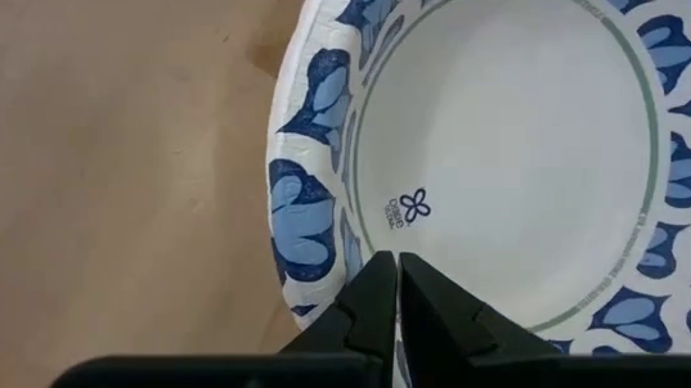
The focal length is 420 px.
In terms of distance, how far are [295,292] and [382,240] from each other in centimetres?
4.3

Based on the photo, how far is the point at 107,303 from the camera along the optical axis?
0.344 feet

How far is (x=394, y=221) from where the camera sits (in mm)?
129

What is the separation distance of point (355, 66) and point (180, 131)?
0.165 ft

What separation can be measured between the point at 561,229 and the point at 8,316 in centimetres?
16.7

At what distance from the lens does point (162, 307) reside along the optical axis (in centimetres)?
11.1

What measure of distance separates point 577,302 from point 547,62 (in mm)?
87

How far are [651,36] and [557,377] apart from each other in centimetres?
15.9

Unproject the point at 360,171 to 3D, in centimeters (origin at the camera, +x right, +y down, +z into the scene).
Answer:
(0.5, -0.7, 12.3)

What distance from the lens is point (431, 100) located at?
13.2 cm

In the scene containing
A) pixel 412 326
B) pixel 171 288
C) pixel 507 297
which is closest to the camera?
pixel 412 326

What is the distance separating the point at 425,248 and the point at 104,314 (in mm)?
91

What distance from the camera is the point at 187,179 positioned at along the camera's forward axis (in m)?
0.113

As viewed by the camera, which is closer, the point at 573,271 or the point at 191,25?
the point at 191,25

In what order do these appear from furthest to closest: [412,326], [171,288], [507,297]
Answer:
[507,297] > [171,288] > [412,326]

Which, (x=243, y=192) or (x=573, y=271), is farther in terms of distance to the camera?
(x=573, y=271)

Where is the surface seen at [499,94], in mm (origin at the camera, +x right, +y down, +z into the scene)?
(53, -34, 142)

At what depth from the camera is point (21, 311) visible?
9.7cm

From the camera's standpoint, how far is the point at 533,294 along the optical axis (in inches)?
5.78

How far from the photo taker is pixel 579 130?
15.3 cm

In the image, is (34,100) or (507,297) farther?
(507,297)

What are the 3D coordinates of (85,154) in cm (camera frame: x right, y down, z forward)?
(-6.3, -0.9, 10.2)

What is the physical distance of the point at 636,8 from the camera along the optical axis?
13.9cm
